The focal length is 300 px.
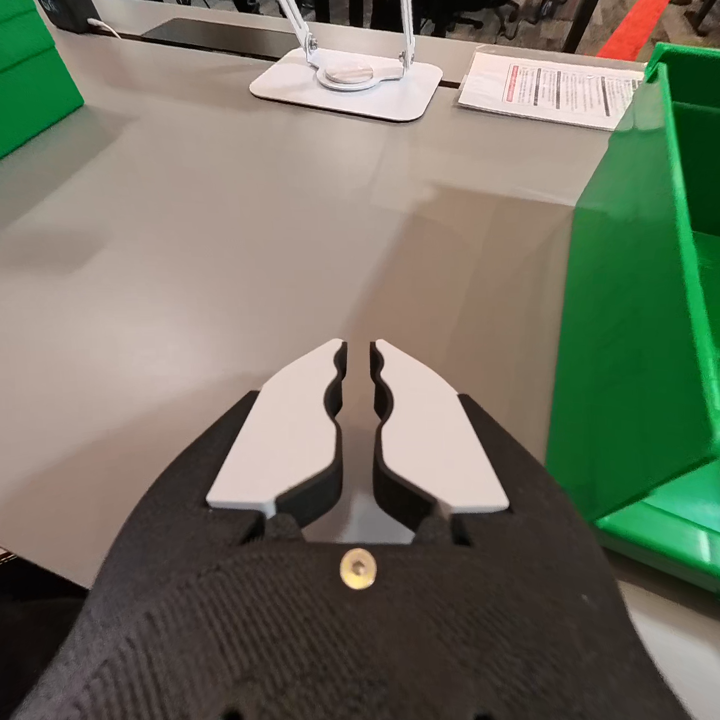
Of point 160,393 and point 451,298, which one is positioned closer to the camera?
point 160,393

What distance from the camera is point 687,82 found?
19.7 cm

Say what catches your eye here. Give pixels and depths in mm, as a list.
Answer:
- bare grey tabletop [195, 233]: 256 mm
- printed sheet [545, 86]: 400 mm

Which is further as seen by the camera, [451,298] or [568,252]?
[568,252]

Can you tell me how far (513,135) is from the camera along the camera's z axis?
0.339 m

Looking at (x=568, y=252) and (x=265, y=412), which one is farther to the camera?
(x=568, y=252)

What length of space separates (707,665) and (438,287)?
0.227 metres

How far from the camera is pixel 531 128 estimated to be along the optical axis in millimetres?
346

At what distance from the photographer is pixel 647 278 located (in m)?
0.119

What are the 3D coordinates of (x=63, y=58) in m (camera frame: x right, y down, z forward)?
(-0.426, -0.433, 0.434)

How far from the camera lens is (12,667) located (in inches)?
5.83

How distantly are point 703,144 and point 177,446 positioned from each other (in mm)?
402

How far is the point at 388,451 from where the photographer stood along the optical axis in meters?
0.076

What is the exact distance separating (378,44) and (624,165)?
1.594 feet

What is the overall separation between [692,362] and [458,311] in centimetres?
14.0

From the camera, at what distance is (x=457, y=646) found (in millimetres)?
43

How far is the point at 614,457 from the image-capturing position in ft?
0.347

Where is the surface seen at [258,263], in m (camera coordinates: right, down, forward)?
(-0.080, -0.076, 0.240)
